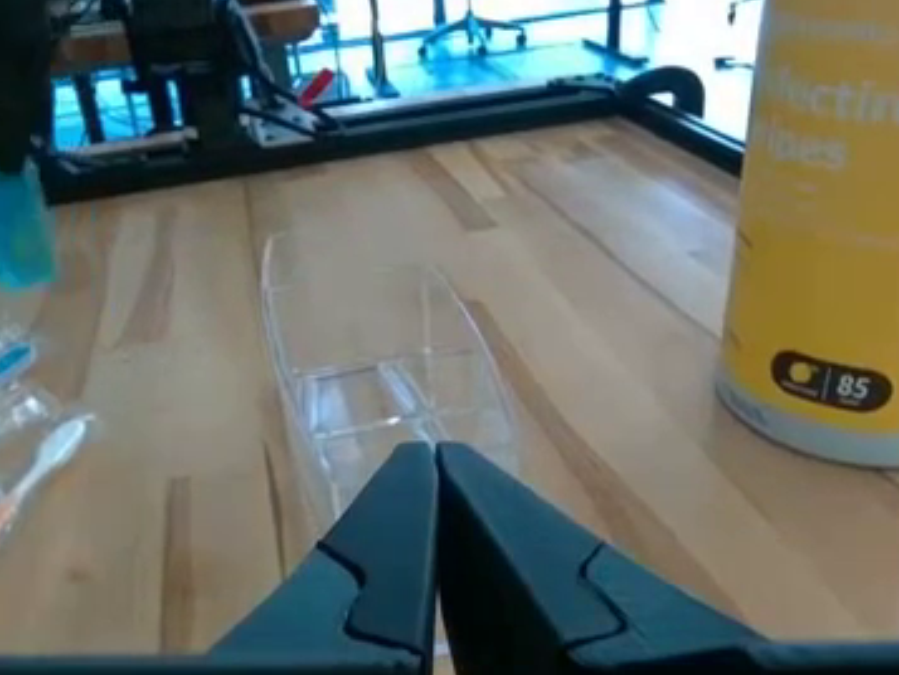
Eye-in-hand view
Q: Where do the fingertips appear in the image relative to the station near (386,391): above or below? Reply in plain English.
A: The fingertips appear below the station near (386,391) in the image.
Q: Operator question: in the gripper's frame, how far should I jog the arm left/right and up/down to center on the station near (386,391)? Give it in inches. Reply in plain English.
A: Aligning the claw with the station near (386,391) in the gripper frame takes 0.1 inches to the left and 4.1 inches down.
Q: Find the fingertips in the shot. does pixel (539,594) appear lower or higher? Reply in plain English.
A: In the shot, pixel (539,594) appears lower than the fingertips.
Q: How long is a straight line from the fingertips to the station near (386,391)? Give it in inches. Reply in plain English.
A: From the fingertips, the distance to the station near (386,391) comes to 11.3 inches.
